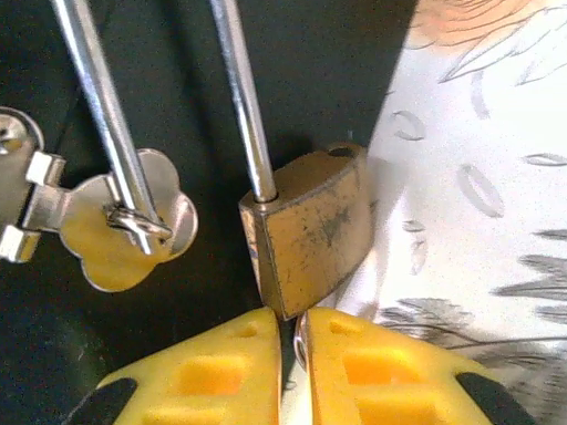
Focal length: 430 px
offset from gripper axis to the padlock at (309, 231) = right 0.3 cm, up 2.5 cm
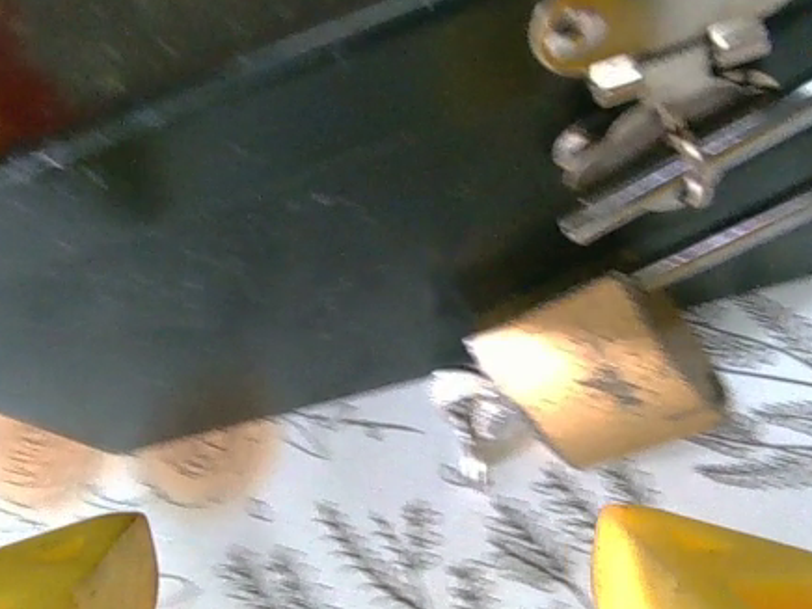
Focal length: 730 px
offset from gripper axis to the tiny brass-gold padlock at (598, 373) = right 3.2 cm, up 1.5 cm
